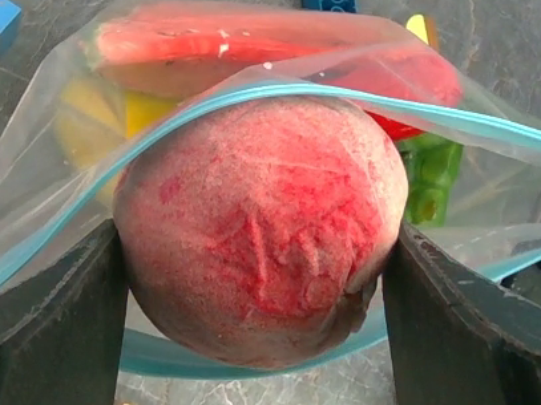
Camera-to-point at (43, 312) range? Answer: Its depth is about 88 millimetres.
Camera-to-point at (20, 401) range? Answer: Its depth is about 77 millimetres.
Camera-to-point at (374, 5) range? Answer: Its depth is about 439 millimetres.
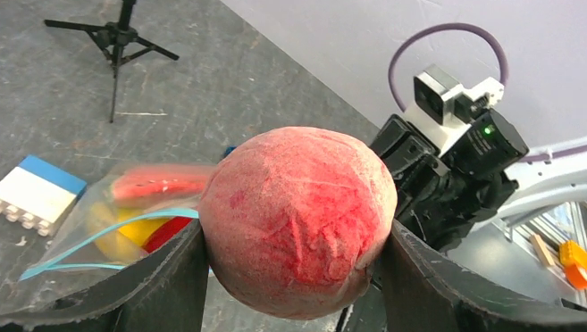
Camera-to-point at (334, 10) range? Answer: Its depth is about 773 millimetres.
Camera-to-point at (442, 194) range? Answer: Its depth is about 416 millimetres.
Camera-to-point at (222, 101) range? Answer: Its depth is about 647 millimetres.
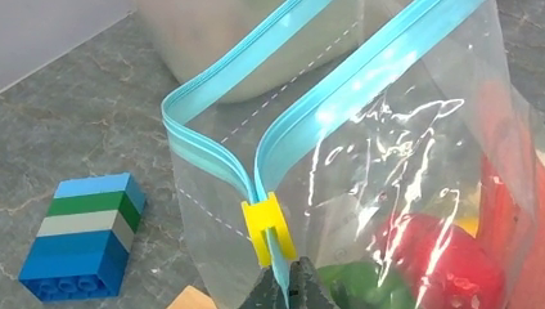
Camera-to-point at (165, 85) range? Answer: Its depth is about 586 millimetres.
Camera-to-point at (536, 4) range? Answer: Its depth is about 533 millimetres.
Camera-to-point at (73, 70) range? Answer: Its depth is about 654 millimetres.
